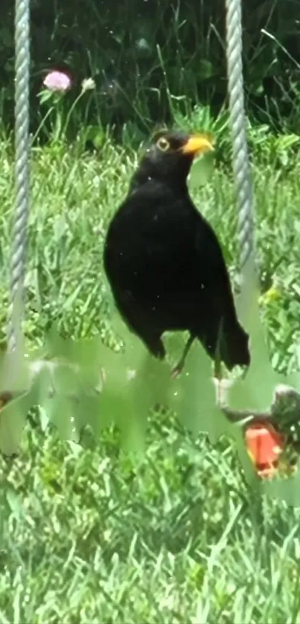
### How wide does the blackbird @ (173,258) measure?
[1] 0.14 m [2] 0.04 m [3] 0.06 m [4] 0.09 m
4

